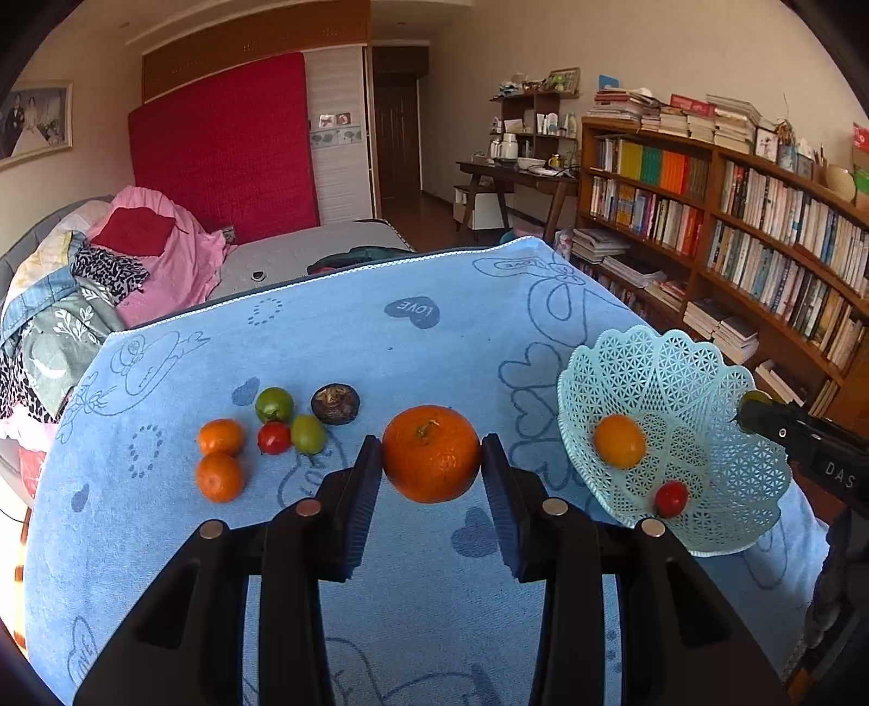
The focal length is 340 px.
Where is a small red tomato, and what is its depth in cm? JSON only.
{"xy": [272, 440], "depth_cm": 23.6}
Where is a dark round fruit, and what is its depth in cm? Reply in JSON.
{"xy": [333, 403], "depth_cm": 26.5}
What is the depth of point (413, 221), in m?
3.491
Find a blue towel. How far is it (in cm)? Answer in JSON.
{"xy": [475, 332], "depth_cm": 36.4}
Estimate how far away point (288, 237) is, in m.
1.953
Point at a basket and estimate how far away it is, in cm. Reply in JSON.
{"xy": [671, 383], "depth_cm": 25.9}
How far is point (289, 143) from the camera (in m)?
2.242
